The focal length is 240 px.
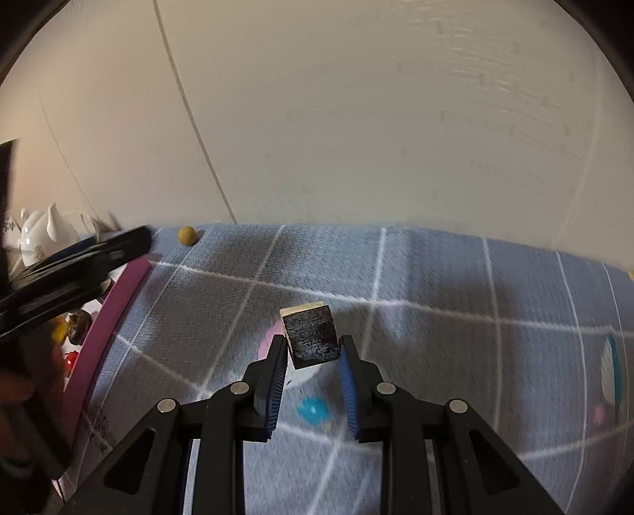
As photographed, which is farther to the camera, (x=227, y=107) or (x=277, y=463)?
(x=227, y=107)

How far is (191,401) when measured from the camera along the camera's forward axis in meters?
0.157

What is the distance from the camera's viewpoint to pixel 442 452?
0.052 m

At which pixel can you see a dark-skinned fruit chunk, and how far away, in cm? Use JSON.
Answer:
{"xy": [310, 335], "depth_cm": 11.3}

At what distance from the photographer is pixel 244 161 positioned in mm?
225

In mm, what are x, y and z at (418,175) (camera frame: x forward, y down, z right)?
(188, -88, 94)

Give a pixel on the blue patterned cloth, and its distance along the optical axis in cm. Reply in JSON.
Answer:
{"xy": [436, 285], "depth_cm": 18.7}

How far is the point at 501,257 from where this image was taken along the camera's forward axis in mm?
189

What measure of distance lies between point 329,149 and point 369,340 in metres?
0.163

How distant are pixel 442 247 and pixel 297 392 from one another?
0.183 metres

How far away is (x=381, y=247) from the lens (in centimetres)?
22.6

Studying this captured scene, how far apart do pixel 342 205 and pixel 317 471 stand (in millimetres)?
229

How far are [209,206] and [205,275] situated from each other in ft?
0.326

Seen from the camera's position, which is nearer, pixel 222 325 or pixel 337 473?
pixel 337 473

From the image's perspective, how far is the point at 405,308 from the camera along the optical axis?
7.07 inches

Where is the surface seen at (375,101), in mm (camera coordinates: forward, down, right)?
(149, -135, 49)

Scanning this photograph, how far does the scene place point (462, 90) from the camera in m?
0.117

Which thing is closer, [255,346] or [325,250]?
[255,346]

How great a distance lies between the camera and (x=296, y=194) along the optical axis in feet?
0.795
